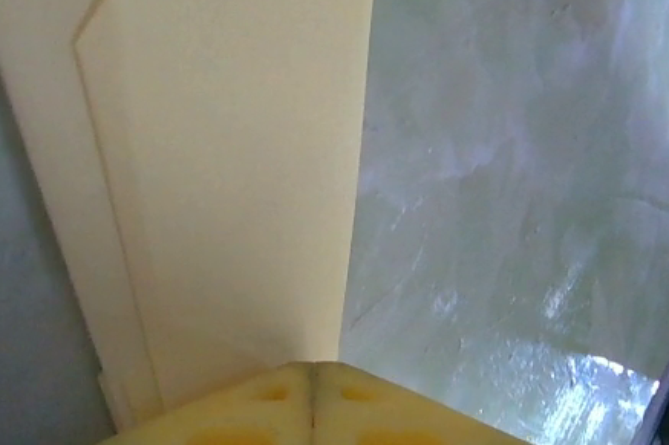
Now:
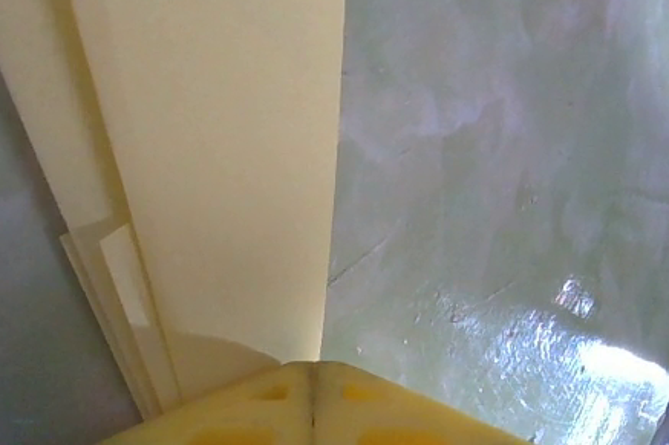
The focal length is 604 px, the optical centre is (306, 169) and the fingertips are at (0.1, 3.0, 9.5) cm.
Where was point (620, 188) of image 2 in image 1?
[615, 212]
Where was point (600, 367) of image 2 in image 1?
[587, 381]
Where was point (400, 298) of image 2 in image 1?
[414, 332]
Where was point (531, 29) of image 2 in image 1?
[543, 70]
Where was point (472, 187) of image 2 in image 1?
[483, 224]
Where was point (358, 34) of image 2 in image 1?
[388, 91]
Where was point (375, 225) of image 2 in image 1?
[396, 266]
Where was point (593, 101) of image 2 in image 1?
[595, 133]
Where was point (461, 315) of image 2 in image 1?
[467, 343]
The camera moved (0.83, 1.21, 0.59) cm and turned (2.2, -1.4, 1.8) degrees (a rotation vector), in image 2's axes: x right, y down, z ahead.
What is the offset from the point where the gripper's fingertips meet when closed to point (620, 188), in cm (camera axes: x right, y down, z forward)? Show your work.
Same point in image 1: (615, 212)
Lens distortion: small
Without the rotation = (615, 212) rotated by (-2.2, 1.4, -1.8) degrees = (636, 226)
Disparity in y = 226 − 188 = 38 px
Pixels from centre = 226 − 169 = 57 px
Depth = (focal length × move down − pixels from centre × move ahead) ÷ disparity = (604 × 1.21 − 57 × 0.59) ÷ 38 = (730.84 − 33.63) ÷ 38 = 697.21 ÷ 38 = 18.3 cm
Right of the camera = (x − centre x) × depth ÷ focal length = (620 − 306) × 18.3 ÷ 604 = 9.5 cm
Down from the camera = (y − centre y) × depth ÷ focal length = (188 − 169) × 18.3 ÷ 604 = 0.6 cm
From the fingertips = (right, down, depth) − fingertips = (9.5, 0.6, 18.3) − (0.1, 3.0, 9.5) = (9.4, -2.4, 8.8) cm
Would the fingertips close on that exact spot? no
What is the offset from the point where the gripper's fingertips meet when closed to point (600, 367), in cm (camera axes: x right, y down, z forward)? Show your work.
Same point in image 1: (587, 381)
Lens distortion: small
Without the rotation = (587, 381) rotated by (-2.2, 1.4, -1.8) degrees = (616, 401)
Disparity in y = 401 − 367 = 34 px
Pixels from centre = 401 − 169 = 232 px
Depth = (focal length × move down − pixels from centre × move ahead) ÷ disparity = (604 × 1.21 − 232 × 0.59) ÷ 34 = (730.84 − 136.88) ÷ 34 = 593.96 ÷ 34 = 17.5 cm
Right of the camera = (x − centre x) × depth ÷ focal length = (600 − 306) × 17.5 ÷ 604 = 8.5 cm
Down from the camera = (y − centre y) × depth ÷ focal length = (367 − 169) × 17.5 ÷ 604 = 5.7 cm
From the fingertips = (right, down, depth) − fingertips = (8.5, 5.7, 17.5) − (0.1, 3.0, 9.5) = (8.4, 2.7, 8.0) cm
Would the fingertips close on that exact spot? no
